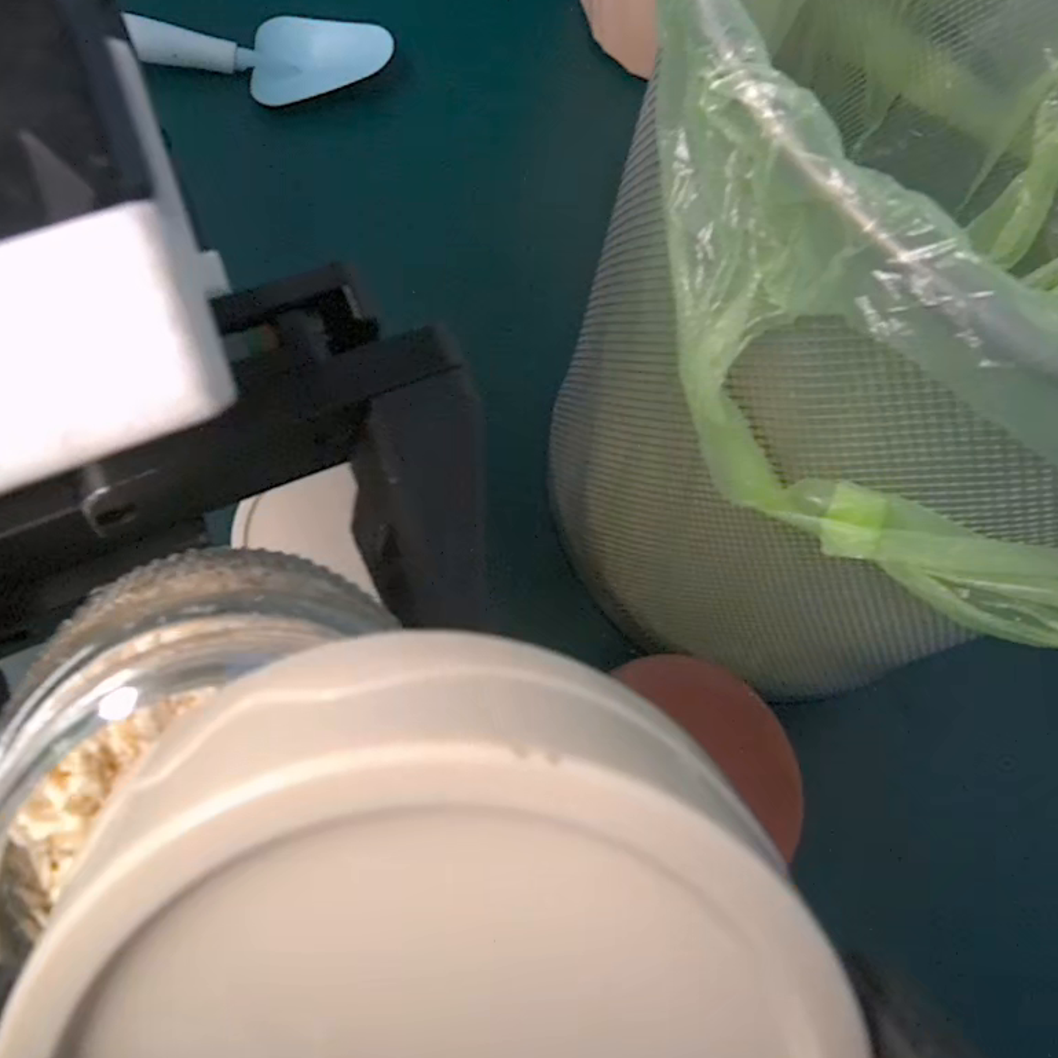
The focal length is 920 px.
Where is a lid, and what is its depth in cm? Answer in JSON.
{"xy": [434, 1044], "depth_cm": 8.0}
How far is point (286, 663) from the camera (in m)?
0.090
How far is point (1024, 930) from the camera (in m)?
0.414
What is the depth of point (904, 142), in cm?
40.1
